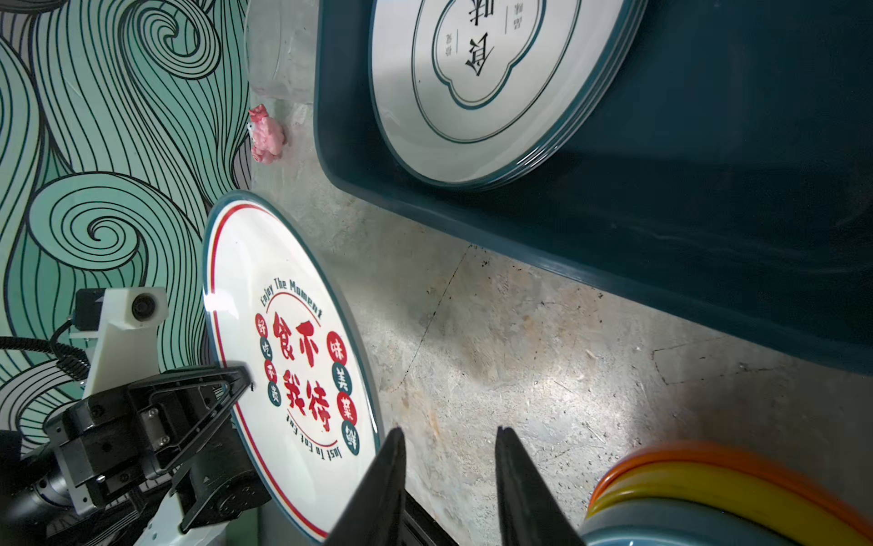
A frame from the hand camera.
Counting only the direction the gripper points, the white plate at 489,74 is ahead of the jaw tips by 16cm.
To touch the dark teal plastic bin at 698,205, the robot must shift its gripper 13cm to the right, 4cm up and 9cm forward.
Using the gripper's own axes, the move from the fingertips to the small blue bowl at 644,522 is 7cm to the right, 4cm down and 0cm back.
